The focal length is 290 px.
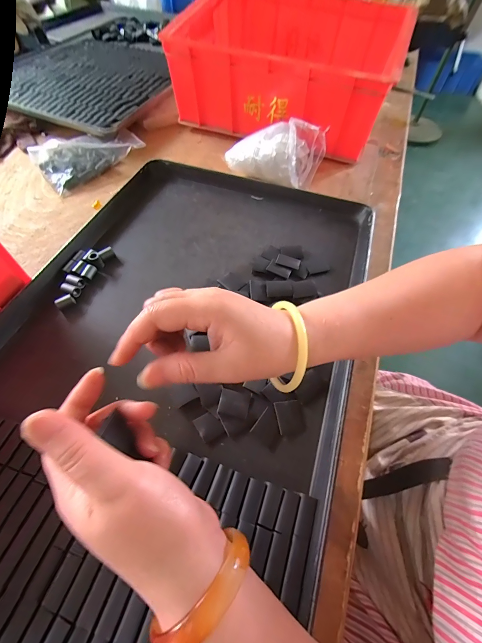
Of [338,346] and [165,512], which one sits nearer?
[165,512]

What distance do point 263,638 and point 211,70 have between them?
697mm

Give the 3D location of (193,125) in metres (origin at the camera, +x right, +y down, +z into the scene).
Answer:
(-0.098, -0.407, 0.604)

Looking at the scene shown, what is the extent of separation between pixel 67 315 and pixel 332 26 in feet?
2.602

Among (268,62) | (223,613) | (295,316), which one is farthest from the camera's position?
(268,62)

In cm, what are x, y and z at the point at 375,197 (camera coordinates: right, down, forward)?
(24.5, -22.6, 53.0)

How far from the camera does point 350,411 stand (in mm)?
323

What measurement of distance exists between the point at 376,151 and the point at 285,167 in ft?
0.933

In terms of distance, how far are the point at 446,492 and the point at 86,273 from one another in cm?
47.4

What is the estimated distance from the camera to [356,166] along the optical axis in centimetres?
55.3

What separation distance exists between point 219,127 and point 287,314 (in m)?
0.546

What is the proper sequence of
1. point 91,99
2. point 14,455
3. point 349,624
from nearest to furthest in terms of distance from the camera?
point 14,455 < point 349,624 < point 91,99

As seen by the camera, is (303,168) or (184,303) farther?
(303,168)

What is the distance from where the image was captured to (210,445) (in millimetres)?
283

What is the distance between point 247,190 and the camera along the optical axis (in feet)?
1.616

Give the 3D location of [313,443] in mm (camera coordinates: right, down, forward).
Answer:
(72, 121, 288)

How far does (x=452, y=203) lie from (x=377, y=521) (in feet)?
6.702

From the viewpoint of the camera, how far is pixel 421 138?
2.200m

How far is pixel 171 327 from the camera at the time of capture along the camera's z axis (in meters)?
0.185

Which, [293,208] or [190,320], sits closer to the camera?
[190,320]

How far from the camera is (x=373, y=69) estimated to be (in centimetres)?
69.5

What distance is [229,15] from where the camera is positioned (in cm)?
62.3

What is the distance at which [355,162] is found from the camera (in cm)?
55.4
